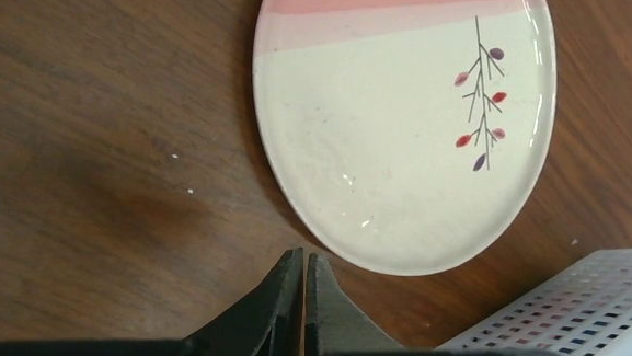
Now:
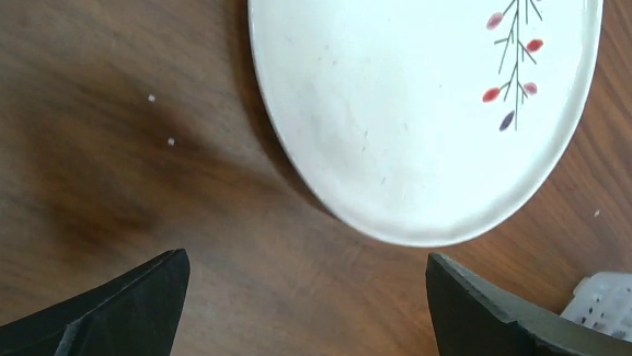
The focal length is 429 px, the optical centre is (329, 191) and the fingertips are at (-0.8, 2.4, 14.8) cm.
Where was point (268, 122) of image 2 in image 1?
[271, 171]
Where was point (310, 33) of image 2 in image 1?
[304, 98]
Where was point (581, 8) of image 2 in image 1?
[537, 64]
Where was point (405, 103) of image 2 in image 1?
[387, 152]
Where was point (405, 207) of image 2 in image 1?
[392, 241]
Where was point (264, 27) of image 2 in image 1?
[266, 95]
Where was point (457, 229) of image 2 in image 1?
[440, 259]
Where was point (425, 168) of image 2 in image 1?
[408, 206]
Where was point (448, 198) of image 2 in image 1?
[430, 232]
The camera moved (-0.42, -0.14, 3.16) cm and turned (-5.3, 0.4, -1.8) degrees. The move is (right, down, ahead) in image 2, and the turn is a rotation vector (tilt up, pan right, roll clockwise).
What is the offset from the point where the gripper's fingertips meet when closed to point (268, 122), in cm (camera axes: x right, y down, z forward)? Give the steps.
Match in image 1: (271, 171)
Lens distortion: small
Corrected for the turn = (271, 171) rotated by (5.3, -0.4, 1.8) degrees = (269, 129)
Disparity in y = 129 - 122 = 7 px, too small to triangulate
Depth by eye ≈ 17.7 cm
Right of the camera = (x - centre x) · depth / focal length = (268 - 329) · 17.7 / 429 = -2.5 cm
Down from the camera = (y - centre y) · depth / focal length = (122 - 191) · 17.7 / 429 = -2.8 cm
From the fingertips = (right, down, depth) - fingertips = (-2.5, -2.8, 17.7) - (-0.8, 2.4, 14.8) = (-1.7, -5.2, 2.9) cm
Between the fingers? no
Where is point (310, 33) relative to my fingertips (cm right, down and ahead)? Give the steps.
Match in image 1: (304, 98)
Lens distortion: small
Corrected for the turn = (304, 98) rotated by (5.3, -0.4, 1.8) degrees = (304, 55)
Disparity in y = 55 - 33 = 22 px
Pixels from centre = 55 - 191 = -136 px
Depth = (focal length · move down - pixels from centre · move ahead) / disparity = (429 · (-0.14) - (-136) · 3.16) / 22 = (-60.06 - (-429.76)) / 22 = 369.7 / 22 = 16.8 cm
Right of the camera = (x - centre x) · depth / focal length = (310 - 329) · 16.8 / 429 = -0.7 cm
Down from the camera = (y - centre y) · depth / focal length = (33 - 191) · 16.8 / 429 = -6.2 cm
From the fingertips = (right, down, depth) - fingertips = (-0.7, -6.2, 16.8) - (-0.8, 2.4, 14.8) = (0.1, -8.6, 2.0) cm
Between the fingers? no
